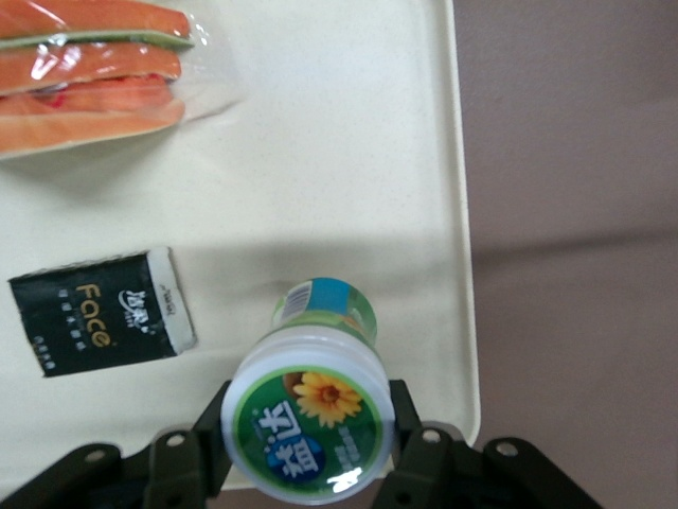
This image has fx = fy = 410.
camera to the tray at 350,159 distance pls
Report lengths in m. 0.201m, roughly.
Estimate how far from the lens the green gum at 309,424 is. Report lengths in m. 0.124m, roughly.
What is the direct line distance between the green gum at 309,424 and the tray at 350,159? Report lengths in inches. It's about 5.0in.
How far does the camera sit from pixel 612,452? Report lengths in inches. I'd say 9.1in.
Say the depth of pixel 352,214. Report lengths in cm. The camera is 20.7cm from pixel 352,214.
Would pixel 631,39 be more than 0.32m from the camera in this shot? No.
